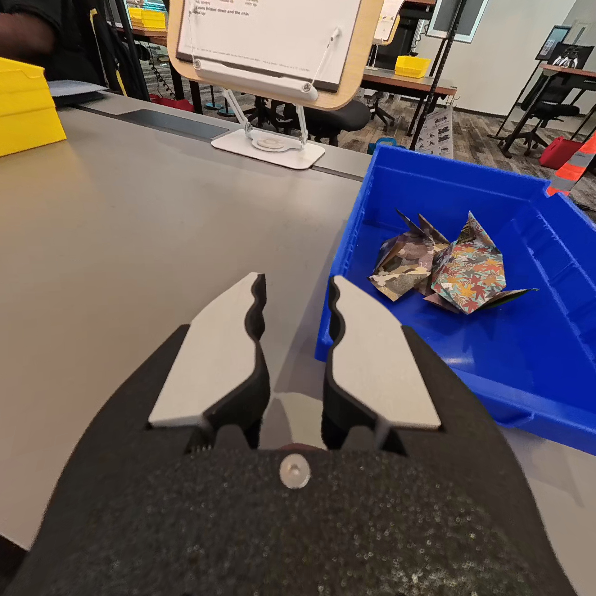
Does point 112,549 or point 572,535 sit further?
point 572,535

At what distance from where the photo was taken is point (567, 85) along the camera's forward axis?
9.259 ft

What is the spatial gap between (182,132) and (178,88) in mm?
2834

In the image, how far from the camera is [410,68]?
189.6 centimetres

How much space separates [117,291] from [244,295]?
0.689ft

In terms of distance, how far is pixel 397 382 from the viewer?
0.07m

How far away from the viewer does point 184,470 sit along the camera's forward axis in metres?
0.05

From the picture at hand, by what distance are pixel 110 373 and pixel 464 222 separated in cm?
44.4

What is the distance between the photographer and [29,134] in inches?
16.56

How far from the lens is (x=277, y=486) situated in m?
0.05

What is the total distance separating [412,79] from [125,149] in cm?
212.5

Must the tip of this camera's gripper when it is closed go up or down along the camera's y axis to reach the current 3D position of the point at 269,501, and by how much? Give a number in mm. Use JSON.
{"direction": "down", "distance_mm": 47}

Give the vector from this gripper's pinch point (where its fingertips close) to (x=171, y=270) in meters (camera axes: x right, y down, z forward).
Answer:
(-0.139, -0.019, 0.132)

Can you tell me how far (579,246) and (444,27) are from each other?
1711 mm

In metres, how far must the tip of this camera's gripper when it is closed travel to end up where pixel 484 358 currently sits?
0.22

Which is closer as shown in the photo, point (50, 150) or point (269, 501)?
point (269, 501)

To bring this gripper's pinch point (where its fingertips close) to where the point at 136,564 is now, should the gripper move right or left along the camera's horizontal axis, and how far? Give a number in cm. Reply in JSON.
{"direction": "left", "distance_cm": 2.4}

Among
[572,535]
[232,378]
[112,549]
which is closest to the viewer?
[112,549]

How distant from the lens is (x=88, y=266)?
266 millimetres

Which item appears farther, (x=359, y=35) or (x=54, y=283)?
(x=359, y=35)

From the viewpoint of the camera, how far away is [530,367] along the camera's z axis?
0.781ft

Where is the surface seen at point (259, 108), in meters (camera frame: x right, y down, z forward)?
(-0.331, -1.655, 2.180)

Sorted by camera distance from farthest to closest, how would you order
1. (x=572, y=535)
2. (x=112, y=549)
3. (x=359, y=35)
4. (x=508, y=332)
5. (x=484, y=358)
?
(x=359, y=35) → (x=508, y=332) → (x=484, y=358) → (x=572, y=535) → (x=112, y=549)

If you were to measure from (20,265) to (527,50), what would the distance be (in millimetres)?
6981

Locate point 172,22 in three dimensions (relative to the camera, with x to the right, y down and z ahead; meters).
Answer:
(-0.212, -0.462, 0.420)

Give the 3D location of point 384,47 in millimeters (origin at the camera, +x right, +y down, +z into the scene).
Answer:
(951, -2768, 2762)

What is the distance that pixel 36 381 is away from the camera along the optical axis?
0.18 m
